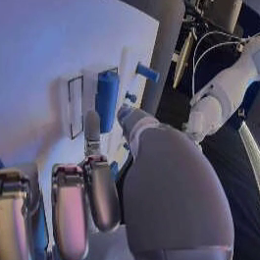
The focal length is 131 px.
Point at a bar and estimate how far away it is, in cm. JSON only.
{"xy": [106, 97], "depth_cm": 14.1}
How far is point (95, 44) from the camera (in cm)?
12.5
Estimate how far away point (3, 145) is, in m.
0.079
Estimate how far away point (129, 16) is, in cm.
15.0
